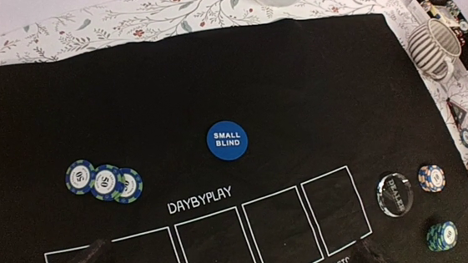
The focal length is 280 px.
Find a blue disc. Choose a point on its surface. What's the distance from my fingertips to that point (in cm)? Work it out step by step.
Where the fingertips would meet: at (234, 258), depth ≈ 9.4 cm
Blue disc: at (227, 135), depth ≈ 33.6 cm
Ahead = object depth − fingertip depth = 33.6 − 9.4 = 24.2 cm
Right of the fingertips ≈ -0.7 cm
Down from the fingertips ≈ -2.7 cm
Distance = √(ahead² + right² + down²) = √(24.2² + (-0.7)² + (-2.7)²) = 24.4 cm
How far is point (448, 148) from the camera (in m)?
0.390
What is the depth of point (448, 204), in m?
0.344
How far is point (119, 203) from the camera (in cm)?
28.2
